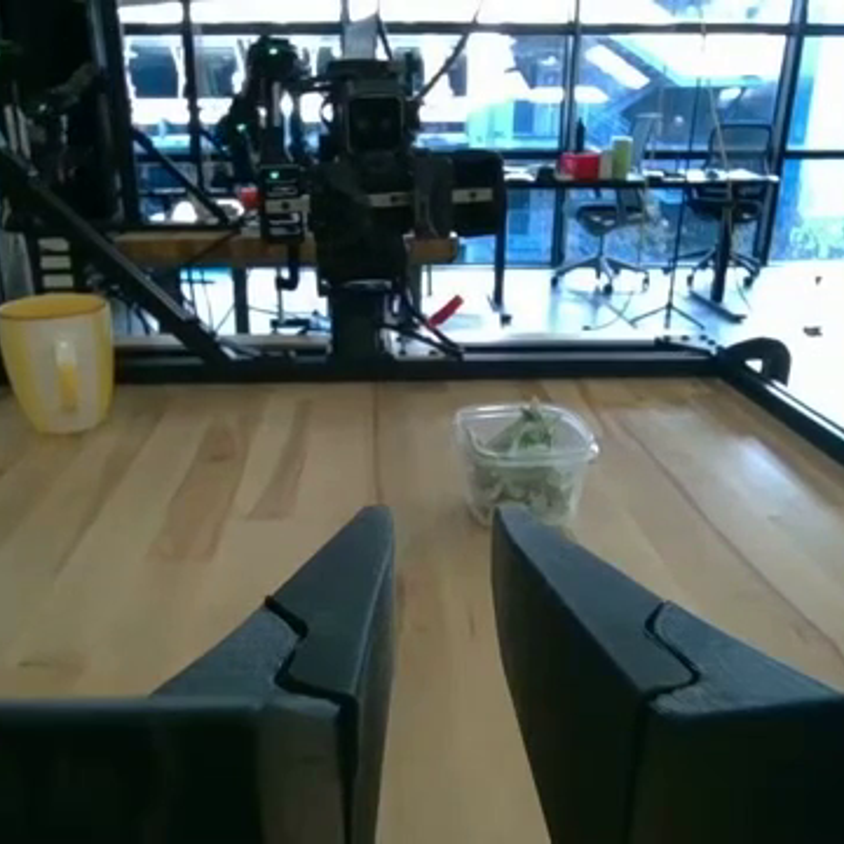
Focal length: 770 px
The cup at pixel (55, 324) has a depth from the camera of 0.584 metres.
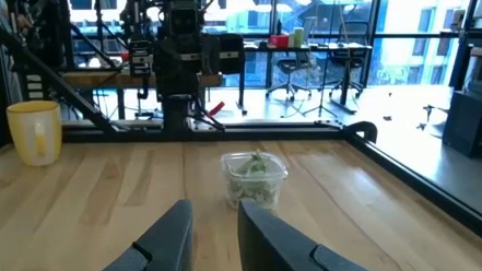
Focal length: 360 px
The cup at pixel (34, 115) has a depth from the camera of 0.583 metres.
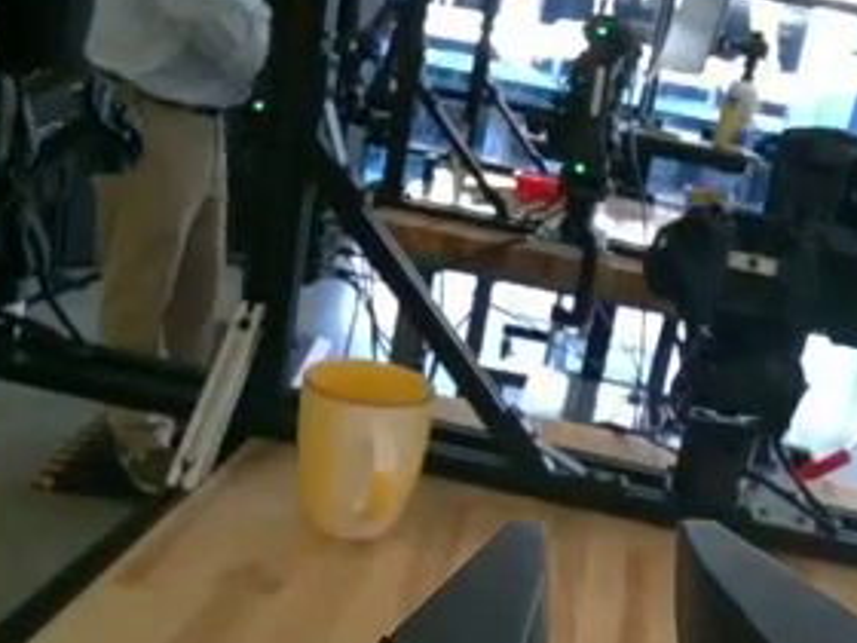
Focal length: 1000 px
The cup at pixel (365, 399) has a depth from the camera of 0.665 metres.
